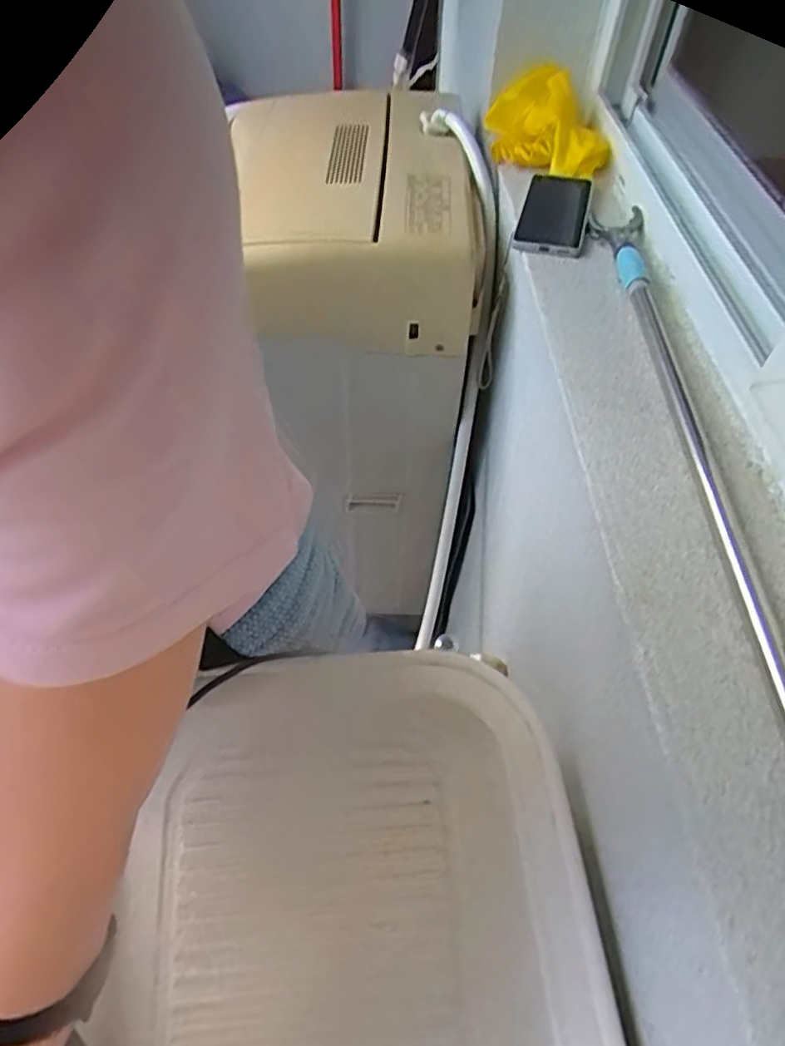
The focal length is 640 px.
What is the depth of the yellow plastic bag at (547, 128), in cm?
80.0
